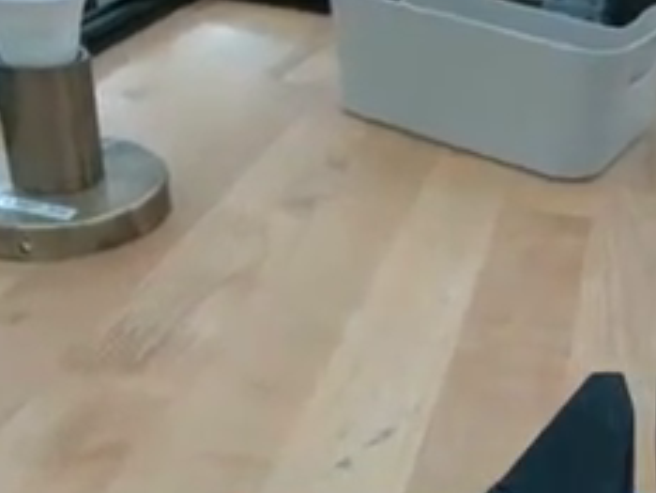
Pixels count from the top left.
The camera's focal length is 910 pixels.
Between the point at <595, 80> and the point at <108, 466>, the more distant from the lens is the point at <595, 80>.
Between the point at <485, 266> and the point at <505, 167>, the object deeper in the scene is the point at <505, 167>.
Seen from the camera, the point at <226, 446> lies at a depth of 0.339 metres.
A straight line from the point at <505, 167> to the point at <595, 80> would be 0.081 metres long.
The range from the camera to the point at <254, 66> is 0.675 metres.
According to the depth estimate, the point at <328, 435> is 0.343 metres from the camera.
